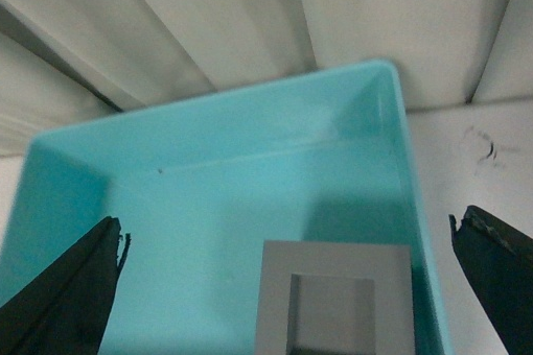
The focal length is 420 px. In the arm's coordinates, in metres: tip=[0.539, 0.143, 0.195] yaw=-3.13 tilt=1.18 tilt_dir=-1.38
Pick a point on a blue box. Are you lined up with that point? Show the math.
Blue box: pixel (301, 158)
Spot straight below the gripper: (371, 334)
Error right in the picture ≈ -0.044 m
Error up in the picture ≈ 0.156 m
Picture right, in the arm's axes = (cos(yaw), sin(yaw)) = (cos(-3.13), sin(-3.13)) = (-1.000, -0.012)
Picture up, in the arm's axes = (-sin(yaw), cos(yaw)) = (0.012, -1.000)
Move = error right × picture right + error up × picture up = -0.044 × (-1.000, -0.012) + 0.156 × (0.012, -1.000) = (0.046, -0.155) m
Goal = tip + move = (0.539, 0.143) + (0.046, -0.155) = (0.585, -0.012) m
Length of the move = √(0.046² + (-0.155)²) = 0.162 m
Lined up (within 0.02 m)? 0.162 ≥ 0.02, so no
